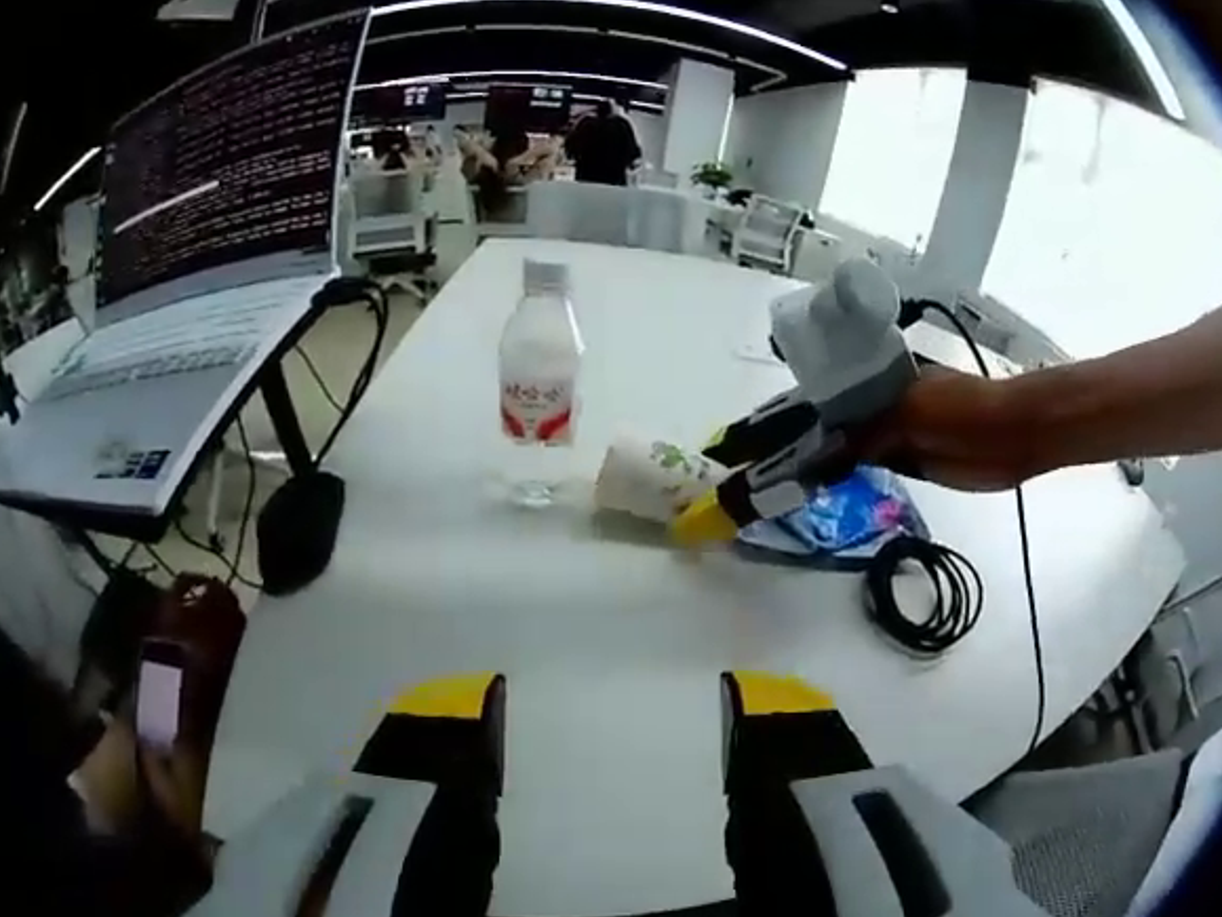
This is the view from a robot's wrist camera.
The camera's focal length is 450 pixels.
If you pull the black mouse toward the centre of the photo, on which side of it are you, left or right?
right

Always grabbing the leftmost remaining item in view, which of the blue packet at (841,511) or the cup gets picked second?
the blue packet

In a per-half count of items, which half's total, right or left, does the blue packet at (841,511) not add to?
left

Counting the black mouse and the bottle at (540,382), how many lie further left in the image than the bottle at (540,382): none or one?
one

